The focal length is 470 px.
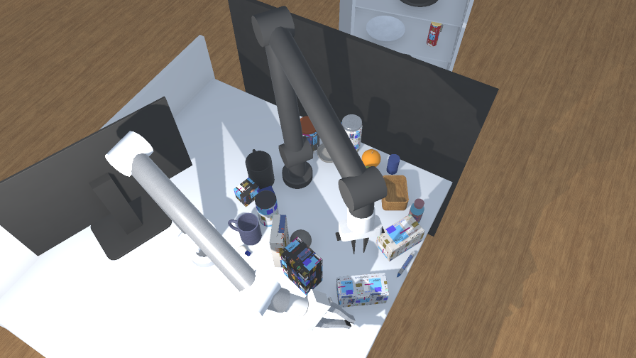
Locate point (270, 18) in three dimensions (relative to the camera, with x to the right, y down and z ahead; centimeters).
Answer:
(-11.7, -39.3, 115.3)

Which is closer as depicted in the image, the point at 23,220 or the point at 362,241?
the point at 23,220

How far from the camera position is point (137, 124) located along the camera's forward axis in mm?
1249

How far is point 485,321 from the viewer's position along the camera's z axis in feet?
6.839

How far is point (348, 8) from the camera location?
205.2 cm

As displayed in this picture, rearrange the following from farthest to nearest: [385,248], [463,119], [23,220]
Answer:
[463,119], [385,248], [23,220]

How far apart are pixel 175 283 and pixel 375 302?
59.5 cm

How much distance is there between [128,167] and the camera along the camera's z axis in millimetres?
1095

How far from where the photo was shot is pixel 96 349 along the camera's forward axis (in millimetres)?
1307

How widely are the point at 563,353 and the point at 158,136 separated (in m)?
1.855

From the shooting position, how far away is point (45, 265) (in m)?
1.446

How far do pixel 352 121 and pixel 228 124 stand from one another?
1.587 ft

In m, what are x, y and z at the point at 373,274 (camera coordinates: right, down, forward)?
(0.158, 0.271, 1.339)

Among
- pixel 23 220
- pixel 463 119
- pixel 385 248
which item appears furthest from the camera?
pixel 463 119

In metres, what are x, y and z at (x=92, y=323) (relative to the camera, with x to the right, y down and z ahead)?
(-0.644, 0.413, 1.346)

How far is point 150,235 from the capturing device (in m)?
1.488

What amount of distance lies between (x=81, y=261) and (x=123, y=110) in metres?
0.493

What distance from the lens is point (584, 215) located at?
7.784 ft

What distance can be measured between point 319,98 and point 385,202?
520 mm

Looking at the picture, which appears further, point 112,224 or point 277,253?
point 112,224

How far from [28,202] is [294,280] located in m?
0.730

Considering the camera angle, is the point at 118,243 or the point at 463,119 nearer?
the point at 118,243

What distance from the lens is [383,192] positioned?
1.065 meters
